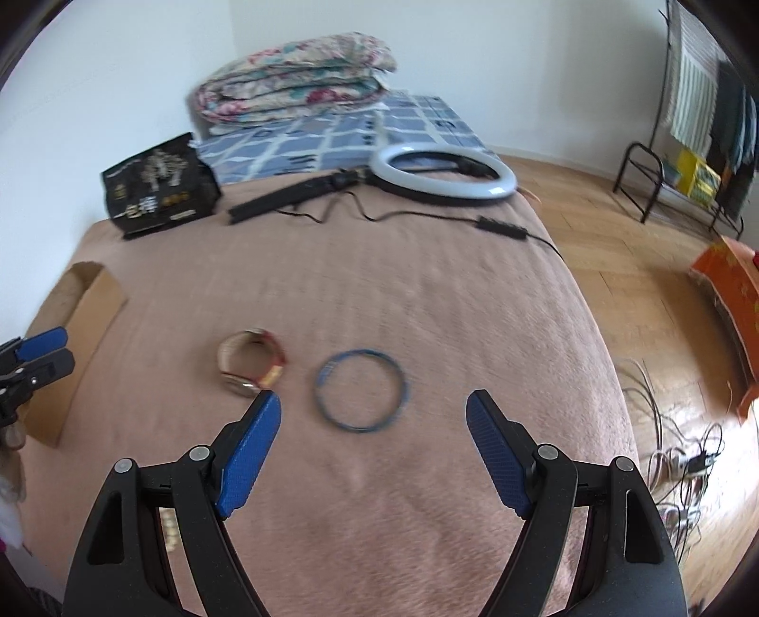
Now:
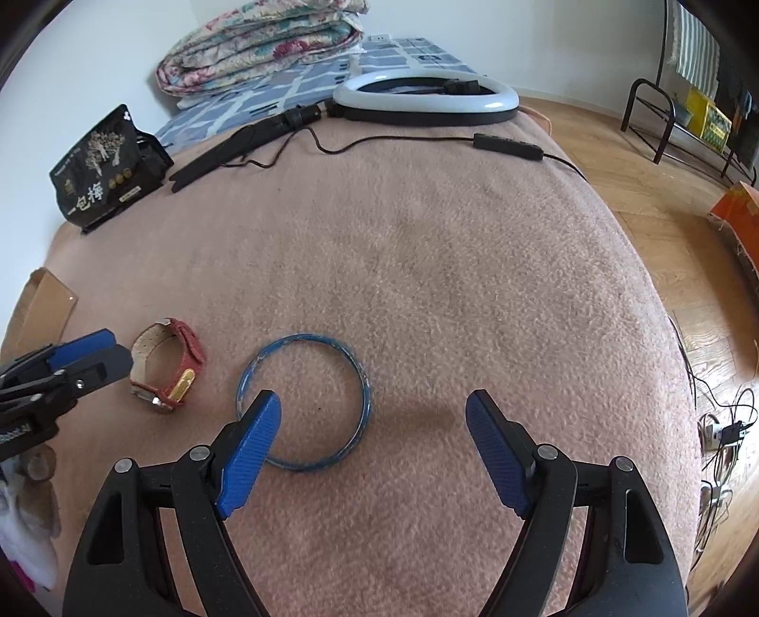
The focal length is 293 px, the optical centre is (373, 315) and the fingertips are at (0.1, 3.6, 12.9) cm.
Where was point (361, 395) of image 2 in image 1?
[402, 388]
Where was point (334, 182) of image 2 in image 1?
[376, 246]
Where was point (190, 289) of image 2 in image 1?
[266, 310]
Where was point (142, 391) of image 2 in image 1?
[236, 379]
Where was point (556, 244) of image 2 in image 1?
[525, 304]
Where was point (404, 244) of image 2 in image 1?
[427, 298]
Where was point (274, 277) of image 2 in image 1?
[338, 311]
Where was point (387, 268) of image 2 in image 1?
[416, 313]
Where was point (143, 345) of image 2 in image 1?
[230, 346]
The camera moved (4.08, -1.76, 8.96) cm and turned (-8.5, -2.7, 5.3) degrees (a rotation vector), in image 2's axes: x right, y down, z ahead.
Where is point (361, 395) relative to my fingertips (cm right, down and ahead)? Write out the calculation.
Match in image 1: (402, 388)
Lens distortion: small
With the camera's turn undone = (402, 388) rotated by (8.5, 2.7, -5.3) degrees = (420, 340)
Parallax in x = 420 - 361 = 59 px
Pixels from centre = 420 - 373 = 47 px
Depth = (focal length * move right - pixels from centre * move ahead) / parallax = (293 * 4.08 - 47 * 8.96) / 59 = (1195.44 - 421.12) / 59 = 774.32 / 59 = 13.1 cm
Right of the camera = (x - centre x) * depth / focal length = (361 - 373) * 13.1 / 293 = -0.5 cm
Down from the camera = (y - centre y) * depth / focal length = (395 - 315) * 13.1 / 293 = 3.6 cm
Offset = (right, down, depth) - fingertips = (-0.5, 3.6, 13.1) - (0.1, 3.6, 12.9) = (-0.6, 0.0, 0.2) cm
Between the fingers? yes
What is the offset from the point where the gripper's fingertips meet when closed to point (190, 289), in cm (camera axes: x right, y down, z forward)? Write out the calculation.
Match in image 1: (266, 310)
Lens distortion: too large to triangulate
Depth by eye: about 18.6 cm
Right of the camera: about -13.6 cm
Down from the camera: about -1.9 cm
Offset = (right, down, depth) - fingertips = (-13.6, -1.9, 18.6) - (0.1, 3.6, 12.9) = (-13.7, -5.5, 5.7) cm
Between the fingers? no
